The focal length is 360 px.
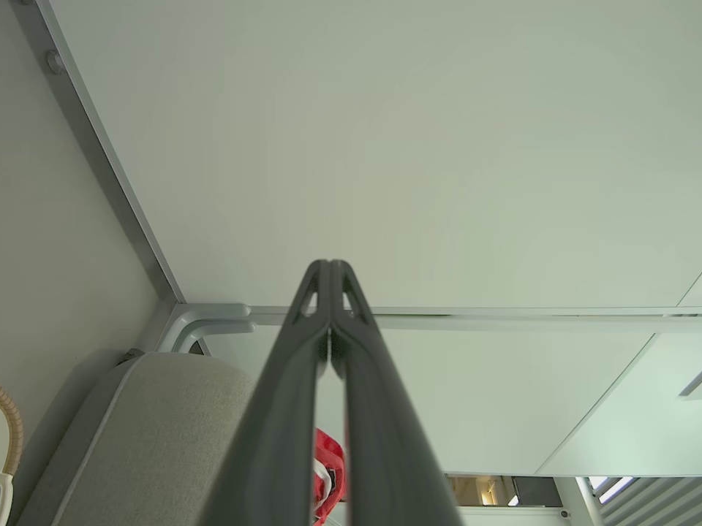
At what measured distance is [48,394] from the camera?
57.1cm

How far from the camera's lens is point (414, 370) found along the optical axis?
1.041m

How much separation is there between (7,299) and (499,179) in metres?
0.883

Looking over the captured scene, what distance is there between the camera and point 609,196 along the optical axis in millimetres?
726

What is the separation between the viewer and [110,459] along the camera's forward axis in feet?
1.670

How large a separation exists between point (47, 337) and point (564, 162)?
99.5cm

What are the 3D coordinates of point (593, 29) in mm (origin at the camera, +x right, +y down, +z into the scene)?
(362, -349, 554)

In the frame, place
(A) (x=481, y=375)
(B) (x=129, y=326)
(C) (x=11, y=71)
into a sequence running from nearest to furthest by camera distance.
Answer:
(C) (x=11, y=71)
(B) (x=129, y=326)
(A) (x=481, y=375)

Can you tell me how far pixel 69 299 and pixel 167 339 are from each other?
0.281 m

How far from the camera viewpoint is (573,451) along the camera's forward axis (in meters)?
1.307

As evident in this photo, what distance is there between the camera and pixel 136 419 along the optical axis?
1.847 ft

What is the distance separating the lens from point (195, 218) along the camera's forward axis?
0.743 meters

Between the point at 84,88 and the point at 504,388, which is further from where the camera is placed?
the point at 504,388

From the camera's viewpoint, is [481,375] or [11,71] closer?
[11,71]

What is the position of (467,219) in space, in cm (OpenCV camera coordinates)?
(23.8, -8.9, 75.7)

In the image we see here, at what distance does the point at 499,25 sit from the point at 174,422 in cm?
80.8

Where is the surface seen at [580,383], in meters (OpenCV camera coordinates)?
(0.677, 0.357, 1.075)

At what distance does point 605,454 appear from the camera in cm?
130.4

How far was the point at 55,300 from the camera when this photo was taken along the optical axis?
609mm

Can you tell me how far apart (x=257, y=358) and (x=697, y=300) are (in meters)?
1.131

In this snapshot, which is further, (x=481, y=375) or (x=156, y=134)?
(x=481, y=375)

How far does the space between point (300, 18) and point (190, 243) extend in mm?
498

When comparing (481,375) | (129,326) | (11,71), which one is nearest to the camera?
(11,71)
